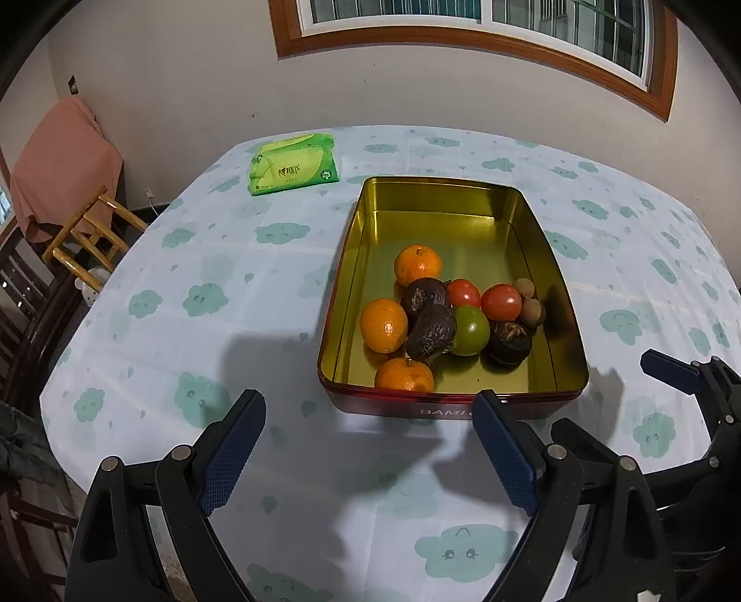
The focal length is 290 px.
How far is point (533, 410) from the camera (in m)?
0.16
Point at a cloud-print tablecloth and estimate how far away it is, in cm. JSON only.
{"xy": [209, 297], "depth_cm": 27.0}
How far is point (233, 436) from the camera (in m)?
0.08
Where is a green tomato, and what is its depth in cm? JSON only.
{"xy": [470, 330], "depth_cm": 19.0}
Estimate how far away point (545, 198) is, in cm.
34.0
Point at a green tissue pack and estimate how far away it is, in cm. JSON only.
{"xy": [294, 163], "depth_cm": 34.8}
